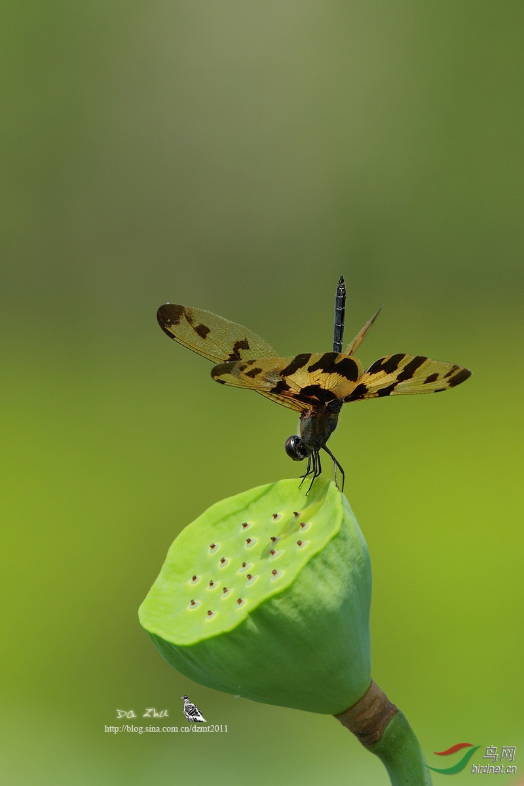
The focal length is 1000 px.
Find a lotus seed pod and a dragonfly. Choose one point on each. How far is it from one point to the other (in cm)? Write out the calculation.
Lotus seed pod: pixel (268, 598), depth ~ 18.7 cm
Dragonfly: pixel (304, 373), depth ~ 22.3 cm
Gap across the image ~ 4.4 cm
Depth gap = 22.3 - 18.7 = 3.6 cm
Total distance = sqrt(gap across the image**2 + depth gap**2) = sqrt(4.4**2 + 3.6**2) = 5.7 cm
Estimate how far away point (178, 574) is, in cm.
22.4
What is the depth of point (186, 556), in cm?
22.7
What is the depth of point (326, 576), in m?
0.19
